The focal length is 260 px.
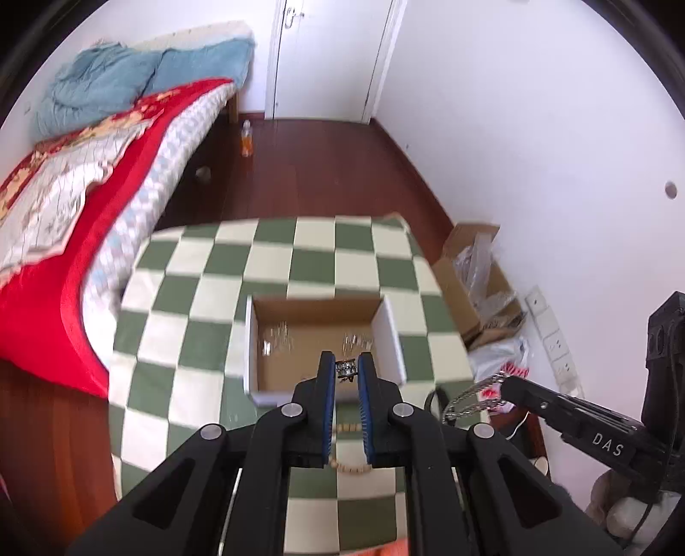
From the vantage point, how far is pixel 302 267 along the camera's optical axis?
42.9 cm

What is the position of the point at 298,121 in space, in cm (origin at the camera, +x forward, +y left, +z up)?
(182.4, 38.2, 139.4)

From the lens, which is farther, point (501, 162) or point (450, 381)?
point (501, 162)

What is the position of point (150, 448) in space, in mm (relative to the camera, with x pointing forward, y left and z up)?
(223, 251, -205)

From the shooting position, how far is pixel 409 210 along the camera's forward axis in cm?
132.3

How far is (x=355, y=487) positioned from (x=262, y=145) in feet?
5.96

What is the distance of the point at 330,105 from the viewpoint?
1.81 m

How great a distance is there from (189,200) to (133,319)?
1019 millimetres

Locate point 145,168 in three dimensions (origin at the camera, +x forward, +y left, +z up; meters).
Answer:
(0.494, 0.532, 0.325)

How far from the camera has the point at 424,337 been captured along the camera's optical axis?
394mm

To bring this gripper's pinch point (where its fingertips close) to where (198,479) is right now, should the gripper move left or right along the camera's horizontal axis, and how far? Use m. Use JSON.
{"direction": "left", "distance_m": 0.035}

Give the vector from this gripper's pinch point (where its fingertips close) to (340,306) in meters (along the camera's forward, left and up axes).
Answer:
(0.213, 0.005, 0.014)

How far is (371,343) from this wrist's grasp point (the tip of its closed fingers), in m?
0.25

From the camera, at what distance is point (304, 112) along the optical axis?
1828 millimetres

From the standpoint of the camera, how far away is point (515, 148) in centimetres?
72.0

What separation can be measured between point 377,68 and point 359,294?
83.72 inches

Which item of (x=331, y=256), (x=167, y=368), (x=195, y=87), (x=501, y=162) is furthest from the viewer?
(x=195, y=87)

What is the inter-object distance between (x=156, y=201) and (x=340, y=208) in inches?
33.97

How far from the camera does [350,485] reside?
0.26 metres

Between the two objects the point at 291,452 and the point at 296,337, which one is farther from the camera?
the point at 296,337

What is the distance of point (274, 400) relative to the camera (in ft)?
0.90

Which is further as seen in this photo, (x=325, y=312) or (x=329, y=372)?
(x=325, y=312)

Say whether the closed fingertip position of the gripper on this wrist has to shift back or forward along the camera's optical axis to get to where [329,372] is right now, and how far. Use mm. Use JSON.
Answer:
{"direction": "back", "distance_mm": 31}

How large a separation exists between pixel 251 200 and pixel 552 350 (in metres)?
1.39

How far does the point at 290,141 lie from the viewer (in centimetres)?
157.9

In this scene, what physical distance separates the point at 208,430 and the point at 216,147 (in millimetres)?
1870

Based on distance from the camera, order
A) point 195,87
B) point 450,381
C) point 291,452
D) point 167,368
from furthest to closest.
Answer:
point 195,87
point 450,381
point 167,368
point 291,452
